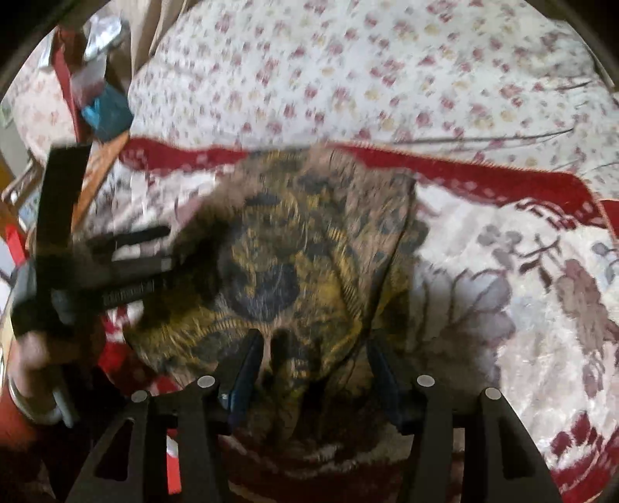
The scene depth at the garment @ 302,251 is 172 mm.
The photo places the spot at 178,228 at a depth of 282 mm.
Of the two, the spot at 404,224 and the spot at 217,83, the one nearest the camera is the spot at 404,224.
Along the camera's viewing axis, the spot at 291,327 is 134 mm out.
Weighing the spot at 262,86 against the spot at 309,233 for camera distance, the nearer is the spot at 309,233.
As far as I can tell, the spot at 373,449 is 122 mm from the camera.
